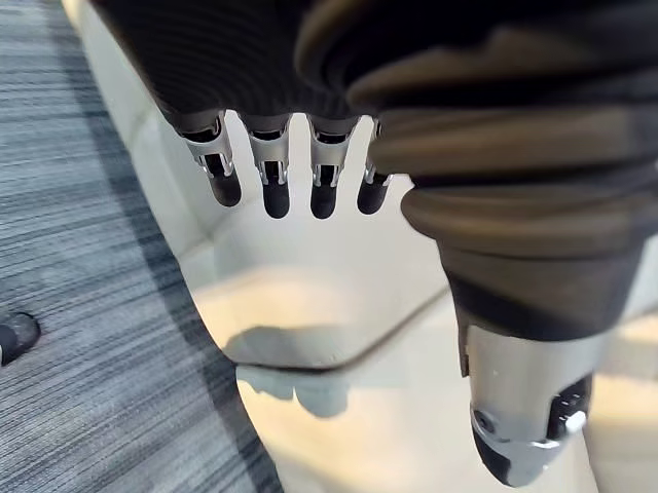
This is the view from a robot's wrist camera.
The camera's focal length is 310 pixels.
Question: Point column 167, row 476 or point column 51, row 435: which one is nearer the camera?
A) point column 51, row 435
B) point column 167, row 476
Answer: A) point column 51, row 435

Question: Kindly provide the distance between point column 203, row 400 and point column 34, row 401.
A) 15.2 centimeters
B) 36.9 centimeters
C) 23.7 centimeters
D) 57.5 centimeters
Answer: C) 23.7 centimeters

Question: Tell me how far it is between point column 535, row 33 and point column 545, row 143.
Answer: 1.6 centimeters

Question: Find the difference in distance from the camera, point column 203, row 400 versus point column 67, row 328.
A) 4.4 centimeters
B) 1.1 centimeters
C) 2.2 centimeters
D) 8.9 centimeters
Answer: D) 8.9 centimeters

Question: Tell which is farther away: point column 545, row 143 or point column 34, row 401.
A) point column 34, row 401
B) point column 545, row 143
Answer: A) point column 34, row 401

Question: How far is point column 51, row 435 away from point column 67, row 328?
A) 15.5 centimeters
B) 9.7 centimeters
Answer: A) 15.5 centimeters

